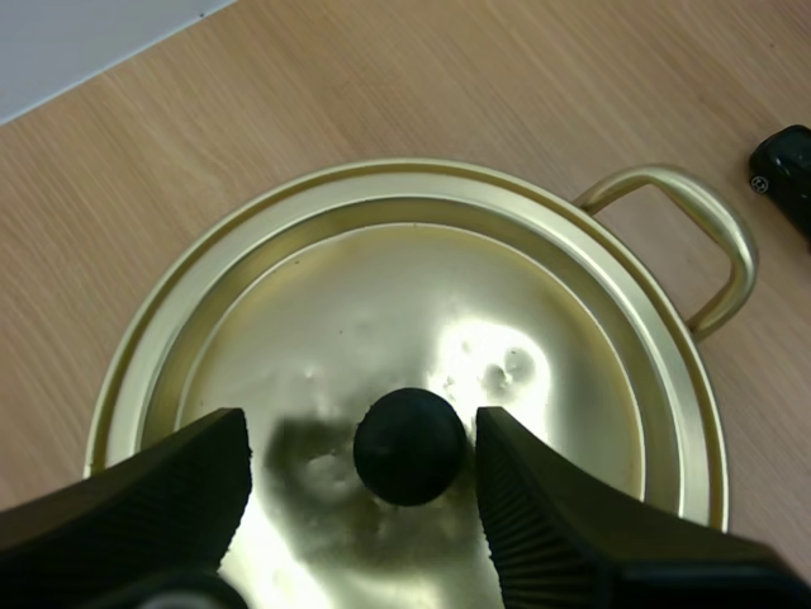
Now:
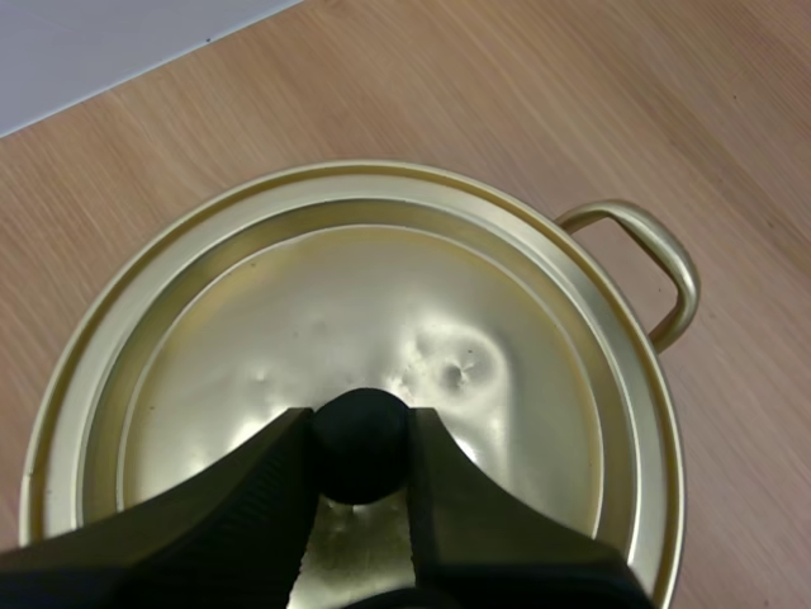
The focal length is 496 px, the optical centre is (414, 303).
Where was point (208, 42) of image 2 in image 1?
[202, 17]
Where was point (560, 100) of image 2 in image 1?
[576, 59]
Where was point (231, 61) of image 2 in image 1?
[225, 36]
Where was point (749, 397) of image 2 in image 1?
[792, 373]
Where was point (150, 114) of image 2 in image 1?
[144, 96]
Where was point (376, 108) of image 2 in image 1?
[379, 77]
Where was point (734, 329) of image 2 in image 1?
[773, 299]
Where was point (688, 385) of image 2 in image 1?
[723, 361]
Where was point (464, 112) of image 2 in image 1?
[472, 77]
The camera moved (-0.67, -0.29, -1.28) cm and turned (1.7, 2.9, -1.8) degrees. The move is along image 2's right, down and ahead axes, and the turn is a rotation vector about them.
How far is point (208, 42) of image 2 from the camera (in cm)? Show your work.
In image 1: (202, 17)
Lens distortion: small
Without the rotation = (202, 17) rotated by (-1.7, -2.9, 1.8) degrees = (185, 23)
Parallax in x = 185 - 208 = -23 px
Pixels from centre = 185 - 414 = -229 px
Depth = (focal length × move right - pixels from centre × move ahead) / parallax = (496 × (-0.67) - (-229) × (-1.28)) / (-23) = (-332.32 - 293.12) / (-23) = -625.44 / (-23) = 27.2 cm
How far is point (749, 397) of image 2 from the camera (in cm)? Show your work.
In image 1: (792, 373)
Lens distortion: small
Without the rotation = (792, 373) rotated by (-1.7, -2.9, 1.8) degrees = (753, 396)
Parallax in x = 753 - 749 = 4 px, too small to triangulate
Depth by eye ≈ 23.2 cm
